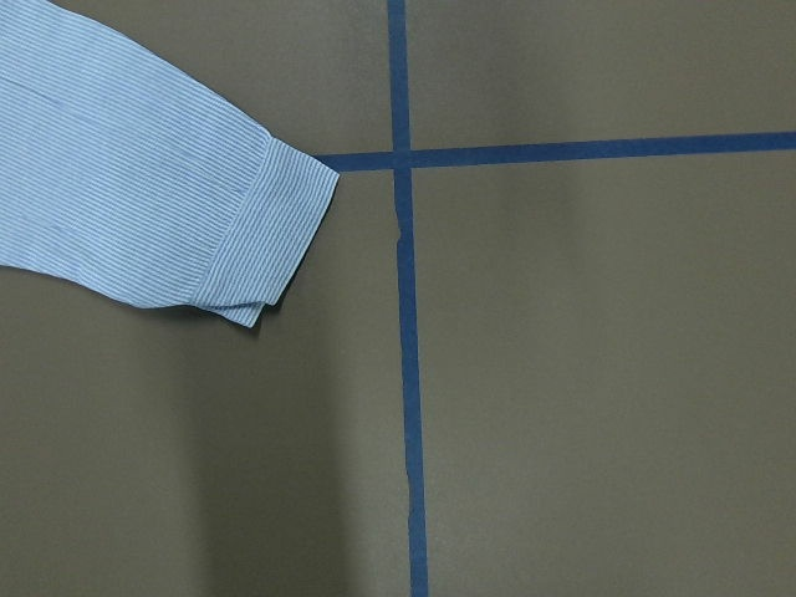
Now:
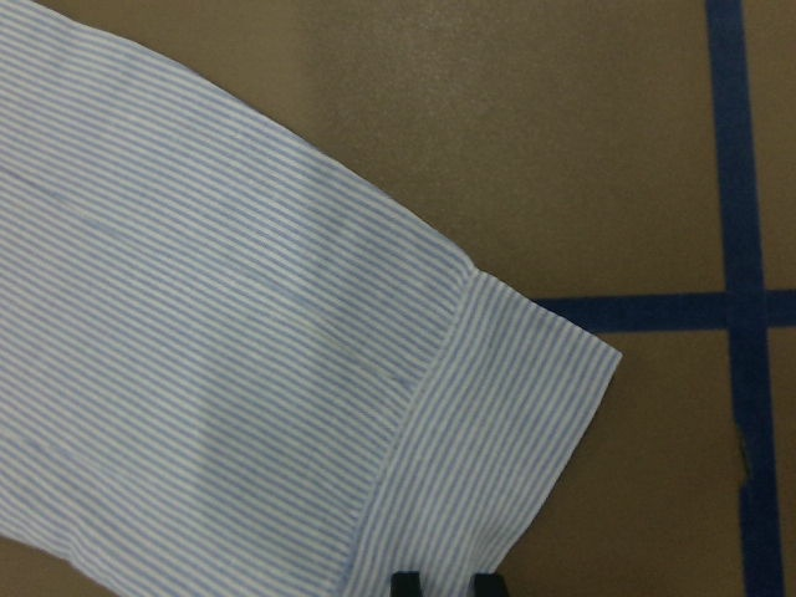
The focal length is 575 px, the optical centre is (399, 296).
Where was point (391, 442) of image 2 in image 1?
[233, 218]
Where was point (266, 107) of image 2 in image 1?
[167, 56]
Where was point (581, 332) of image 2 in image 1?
[324, 170]
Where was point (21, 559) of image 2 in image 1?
[51, 288]
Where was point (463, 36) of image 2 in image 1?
[268, 20]
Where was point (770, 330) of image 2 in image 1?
[413, 169]
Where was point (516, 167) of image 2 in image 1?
[294, 89]
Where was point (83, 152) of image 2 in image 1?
[71, 80]
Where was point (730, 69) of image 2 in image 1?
[398, 40]
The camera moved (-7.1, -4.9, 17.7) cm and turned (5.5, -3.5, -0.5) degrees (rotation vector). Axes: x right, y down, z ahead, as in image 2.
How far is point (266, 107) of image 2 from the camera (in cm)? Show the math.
Match in image 1: (167, 56)
Lens distortion: small
Corrected for the turn = (167, 56) rotated by (-5.5, 3.5, 0.5) degrees = (216, 121)
Disparity in x = 216 − 266 = -50 px
Pixels from centre = 216 − 399 = -183 px
Depth = (focal length × move right − pixels from centre × move ahead) / disparity = (575 × (-7.1) − (-183) × 17.7) / (-50) = (-4082.5 − (-3239.1)) / (-50) = -843.4 / (-50) = 16.9 cm
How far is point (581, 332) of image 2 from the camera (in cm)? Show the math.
Match in image 1: (324, 170)
Lens distortion: small
Corrected for the turn = (324, 170) rotated by (-5.5, 3.5, 0.5) degrees = (361, 227)
Disparity in x = 361 − 581 = -220 px
Pixels from centre = 361 − 399 = -38 px
Depth = (focal length × move right − pixels from centre × move ahead) / disparity = (575 × (-7.1) − (-38) × 17.7) / (-220) = (-4082.5 − (-672.6)) / (-220) = -3409.9 / (-220) = 15.5 cm
